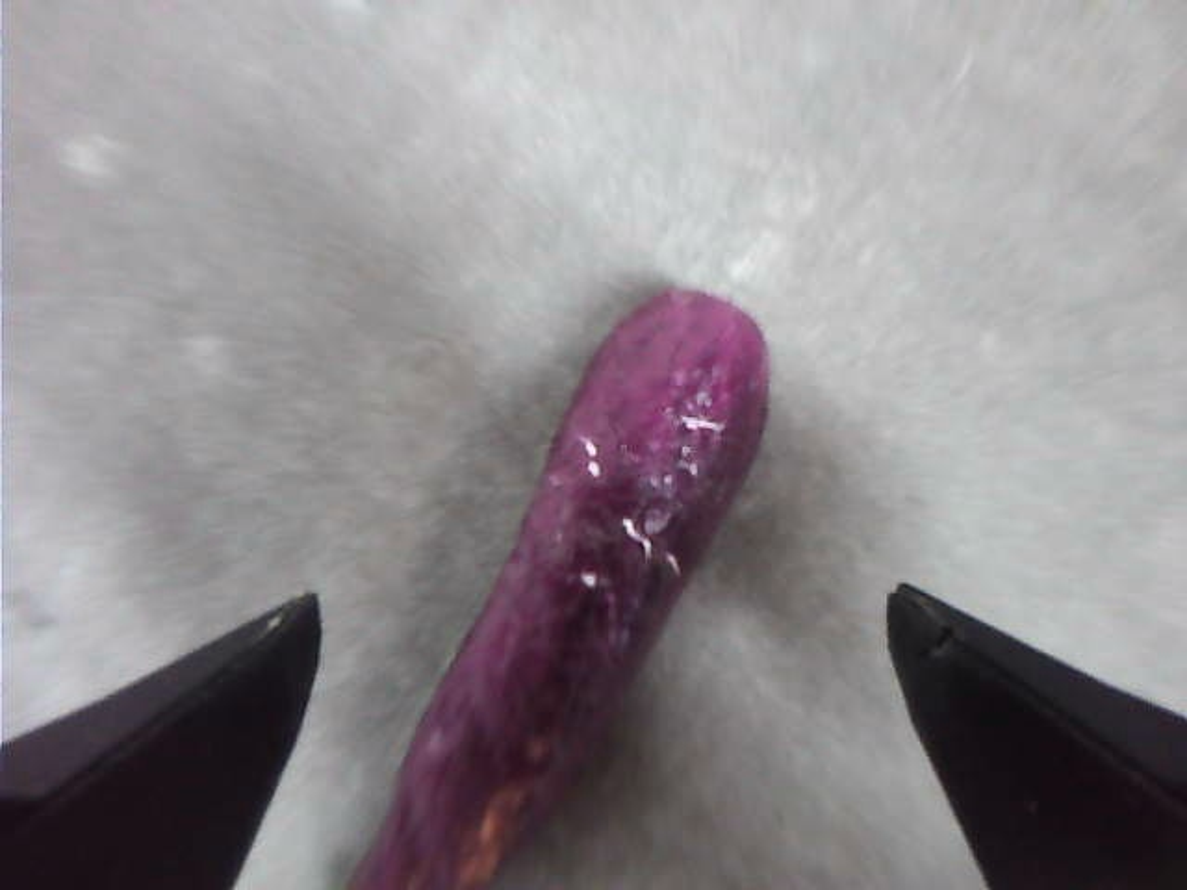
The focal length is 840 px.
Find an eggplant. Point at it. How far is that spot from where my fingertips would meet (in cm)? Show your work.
Where the fingertips would meet: at (607, 616), depth ≈ 13.3 cm
Eggplant: at (622, 577), depth ≈ 17.0 cm
Ahead = object depth - fingertip depth = 17.0 - 13.3 = 3.7 cm
Right of the fingertips ≈ 0.3 cm
Down from the fingertips ≈ 0.0 cm
Straight-line distance = √(ahead² + right² + down²) = √(3.7² + 0.3² + 0.0²) = 3.7 cm
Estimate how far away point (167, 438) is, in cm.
23.4
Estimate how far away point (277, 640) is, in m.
0.11
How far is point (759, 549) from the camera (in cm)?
20.1
